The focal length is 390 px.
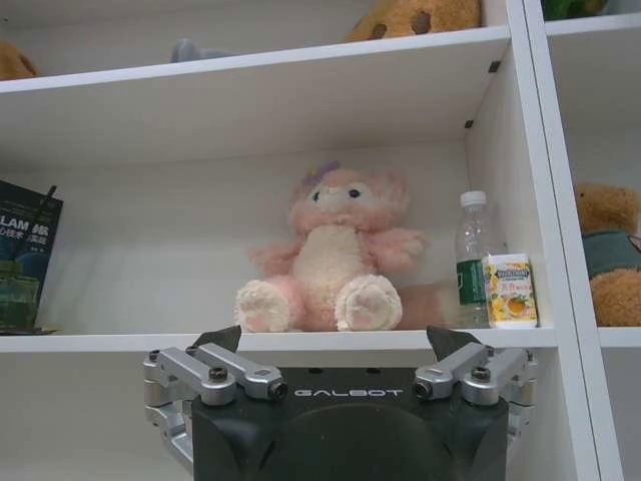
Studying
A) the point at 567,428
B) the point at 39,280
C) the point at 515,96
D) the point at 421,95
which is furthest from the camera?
the point at 39,280

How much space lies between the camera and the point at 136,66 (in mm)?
800

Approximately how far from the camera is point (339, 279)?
0.504 m

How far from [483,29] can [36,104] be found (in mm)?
603

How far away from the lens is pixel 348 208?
55.6cm

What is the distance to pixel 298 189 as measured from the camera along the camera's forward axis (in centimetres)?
64.1

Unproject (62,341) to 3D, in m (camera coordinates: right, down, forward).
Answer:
(-0.285, 0.109, 0.437)

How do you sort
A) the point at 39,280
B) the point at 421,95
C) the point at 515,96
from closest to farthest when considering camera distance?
1. the point at 515,96
2. the point at 421,95
3. the point at 39,280

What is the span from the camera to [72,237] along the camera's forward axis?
737 millimetres

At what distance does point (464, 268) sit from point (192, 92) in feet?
1.405

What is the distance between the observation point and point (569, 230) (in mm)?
392

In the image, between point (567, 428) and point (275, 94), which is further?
point (275, 94)

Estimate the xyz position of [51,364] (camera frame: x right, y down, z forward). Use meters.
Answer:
(-0.468, 0.213, 0.688)

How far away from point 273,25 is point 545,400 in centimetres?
77.4

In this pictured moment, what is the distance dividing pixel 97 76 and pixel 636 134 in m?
0.826

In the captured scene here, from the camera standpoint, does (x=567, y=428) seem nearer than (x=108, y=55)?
Yes

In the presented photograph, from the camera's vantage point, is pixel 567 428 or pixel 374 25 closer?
pixel 567 428

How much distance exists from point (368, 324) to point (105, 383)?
0.509 metres

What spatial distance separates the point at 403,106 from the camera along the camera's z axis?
578mm

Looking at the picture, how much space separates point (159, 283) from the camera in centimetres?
69.3

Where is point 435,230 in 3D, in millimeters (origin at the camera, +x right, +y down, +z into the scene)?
(197, -22, 645)

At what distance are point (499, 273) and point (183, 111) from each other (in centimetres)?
48.0

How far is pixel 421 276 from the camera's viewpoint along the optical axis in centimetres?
63.0
